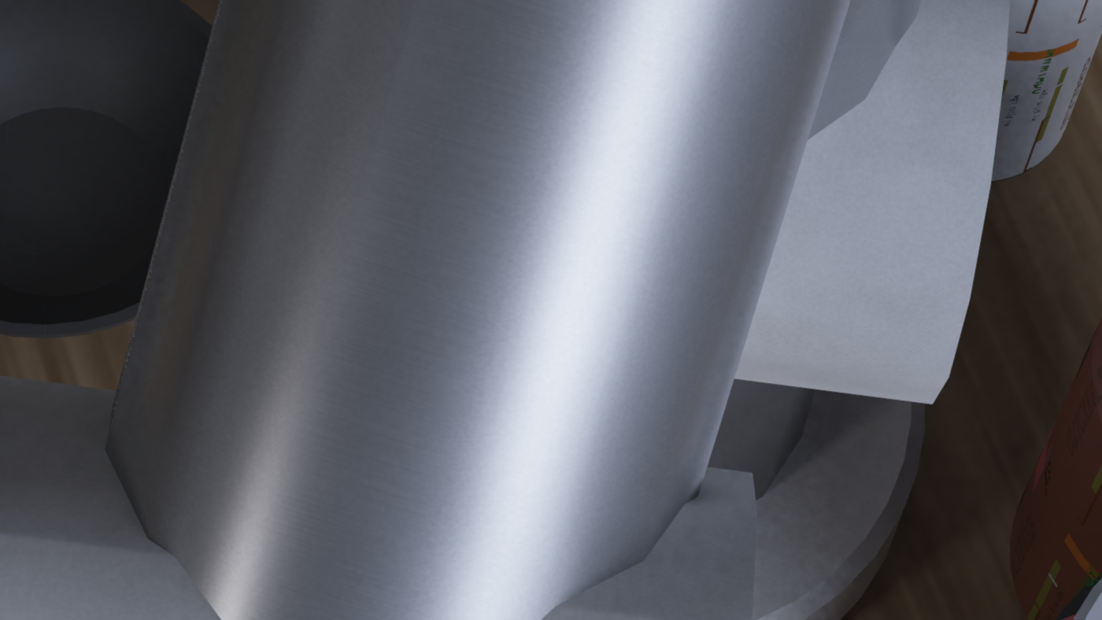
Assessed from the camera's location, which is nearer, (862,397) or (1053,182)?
(862,397)

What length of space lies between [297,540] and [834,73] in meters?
0.22

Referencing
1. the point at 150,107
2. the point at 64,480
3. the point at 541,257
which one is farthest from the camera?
the point at 150,107

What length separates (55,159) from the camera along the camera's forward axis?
86.7 cm

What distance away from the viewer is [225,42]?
0.44 metres

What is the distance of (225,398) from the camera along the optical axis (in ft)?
1.43

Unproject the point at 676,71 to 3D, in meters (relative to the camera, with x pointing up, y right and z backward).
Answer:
(0.030, 0.016, -0.422)

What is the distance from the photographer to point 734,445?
0.76 m

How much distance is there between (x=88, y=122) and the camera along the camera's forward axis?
2.862ft

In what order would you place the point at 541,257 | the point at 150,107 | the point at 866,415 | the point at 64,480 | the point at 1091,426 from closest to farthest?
the point at 541,257, the point at 64,480, the point at 1091,426, the point at 866,415, the point at 150,107

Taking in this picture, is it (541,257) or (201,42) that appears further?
(201,42)

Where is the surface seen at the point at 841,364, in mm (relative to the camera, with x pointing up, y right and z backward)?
(-11, 58, -669)

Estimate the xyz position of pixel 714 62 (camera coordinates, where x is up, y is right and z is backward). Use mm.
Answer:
(32, 21, -425)

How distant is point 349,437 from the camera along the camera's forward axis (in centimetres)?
43.0

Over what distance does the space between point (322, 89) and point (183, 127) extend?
445mm

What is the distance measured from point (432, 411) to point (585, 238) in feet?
0.10

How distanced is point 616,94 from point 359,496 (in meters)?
0.06

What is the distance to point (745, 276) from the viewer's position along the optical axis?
44.9 cm

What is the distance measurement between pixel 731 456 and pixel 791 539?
4.3 centimetres

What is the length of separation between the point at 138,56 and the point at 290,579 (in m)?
0.45

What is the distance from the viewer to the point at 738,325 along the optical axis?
17.92 inches

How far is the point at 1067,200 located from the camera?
0.88 m
